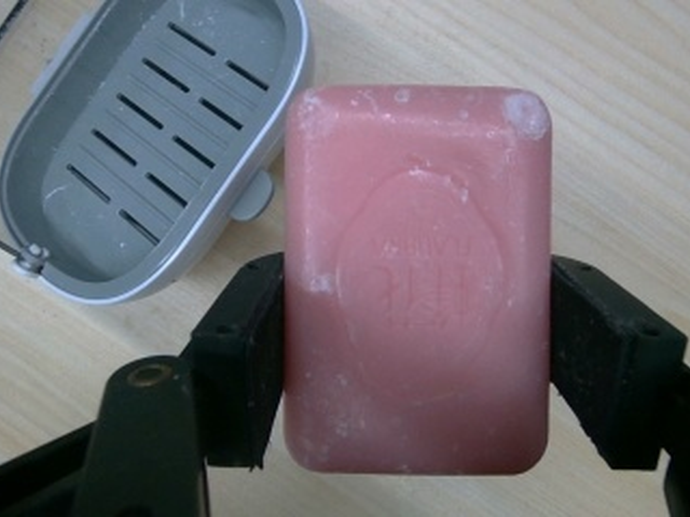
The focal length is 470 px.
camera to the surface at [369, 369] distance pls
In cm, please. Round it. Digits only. 8
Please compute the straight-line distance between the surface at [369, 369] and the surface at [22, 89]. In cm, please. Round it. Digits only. 18
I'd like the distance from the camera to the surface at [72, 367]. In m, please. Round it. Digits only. 0.21
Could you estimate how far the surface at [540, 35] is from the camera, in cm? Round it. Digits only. 20
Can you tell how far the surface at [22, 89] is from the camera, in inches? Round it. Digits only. 7
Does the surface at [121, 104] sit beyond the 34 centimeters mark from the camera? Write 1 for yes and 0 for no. 0
